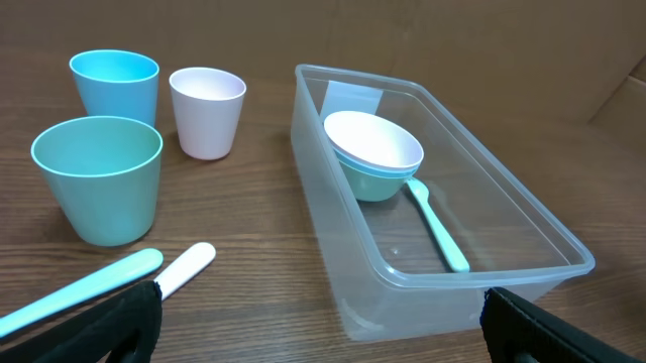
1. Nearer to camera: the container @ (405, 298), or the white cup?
The container
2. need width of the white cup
6 cm
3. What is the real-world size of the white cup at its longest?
10 cm
